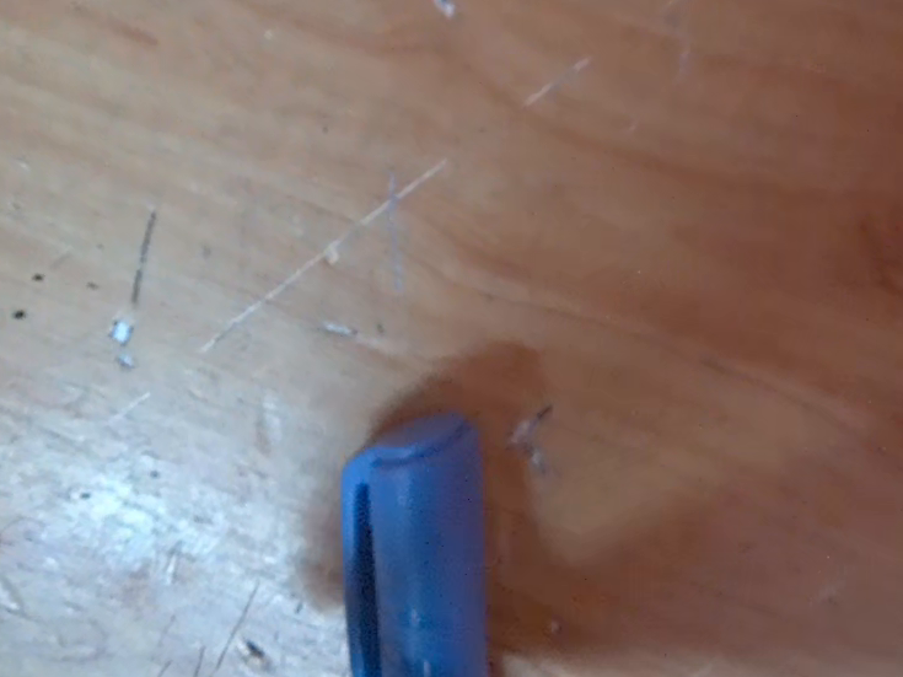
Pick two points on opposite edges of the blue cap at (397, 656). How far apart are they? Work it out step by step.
Real span ≈ 1.8 cm
Edges: (348, 658), (486, 654)
Span in pixels = √((486 − 348)² + (658 − 654)²) = 138 px
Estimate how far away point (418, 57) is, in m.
0.089
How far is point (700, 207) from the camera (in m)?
0.087
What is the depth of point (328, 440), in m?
0.103
